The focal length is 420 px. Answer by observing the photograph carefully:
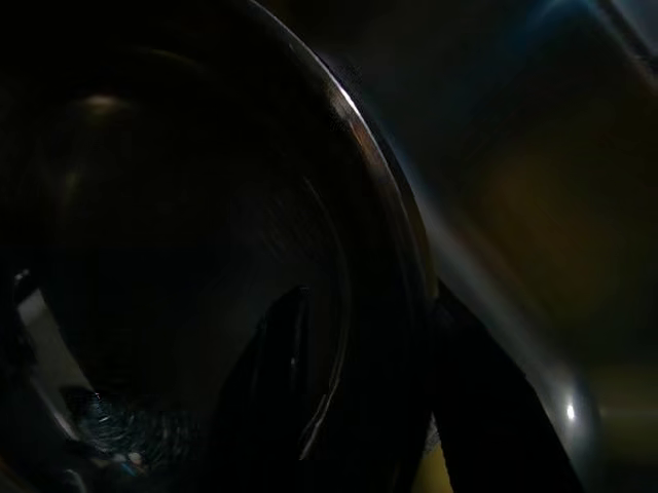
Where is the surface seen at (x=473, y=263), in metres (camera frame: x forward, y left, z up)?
(0.328, -0.114, -0.018)

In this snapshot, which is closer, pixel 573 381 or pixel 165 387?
pixel 165 387

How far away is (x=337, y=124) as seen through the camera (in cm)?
8.6

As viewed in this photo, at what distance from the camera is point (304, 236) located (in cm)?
11.7

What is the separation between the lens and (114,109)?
0.126 m

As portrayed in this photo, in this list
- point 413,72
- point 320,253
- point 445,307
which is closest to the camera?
point 445,307

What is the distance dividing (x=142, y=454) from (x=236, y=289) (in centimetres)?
5.6

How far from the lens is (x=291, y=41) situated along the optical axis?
0.288 feet

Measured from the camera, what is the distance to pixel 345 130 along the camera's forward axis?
0.084 m

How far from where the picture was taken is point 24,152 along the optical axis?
131mm

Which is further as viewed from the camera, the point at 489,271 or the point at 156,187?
the point at 489,271

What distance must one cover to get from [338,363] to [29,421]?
9.4 cm

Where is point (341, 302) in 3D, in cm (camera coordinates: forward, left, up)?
(11.2, -0.3, -1.7)

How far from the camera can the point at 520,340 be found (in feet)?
1.059

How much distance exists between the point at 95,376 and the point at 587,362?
1.092 ft

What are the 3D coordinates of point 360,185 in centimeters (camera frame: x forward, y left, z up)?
(8.9, -0.7, 1.2)

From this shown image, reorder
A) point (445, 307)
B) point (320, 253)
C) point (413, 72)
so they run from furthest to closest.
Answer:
point (413, 72) > point (320, 253) > point (445, 307)

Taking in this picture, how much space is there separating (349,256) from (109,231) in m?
0.081

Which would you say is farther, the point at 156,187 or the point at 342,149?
the point at 156,187

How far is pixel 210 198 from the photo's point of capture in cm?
12.6

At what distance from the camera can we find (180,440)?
0.123 metres

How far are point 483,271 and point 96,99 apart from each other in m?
0.287
